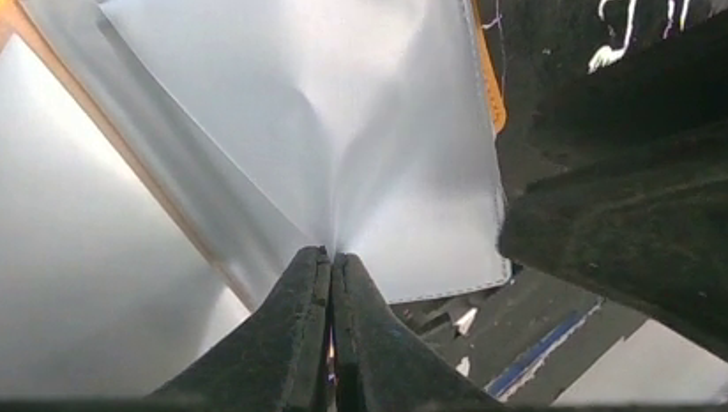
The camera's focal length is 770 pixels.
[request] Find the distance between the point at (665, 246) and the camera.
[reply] 12 centimetres
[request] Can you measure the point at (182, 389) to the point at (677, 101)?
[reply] 10 centimetres
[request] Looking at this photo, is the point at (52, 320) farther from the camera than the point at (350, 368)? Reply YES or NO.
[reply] YES
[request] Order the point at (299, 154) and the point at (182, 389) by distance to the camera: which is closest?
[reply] the point at (182, 389)
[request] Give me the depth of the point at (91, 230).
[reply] 14 centimetres
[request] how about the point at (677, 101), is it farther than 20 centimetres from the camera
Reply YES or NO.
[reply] NO
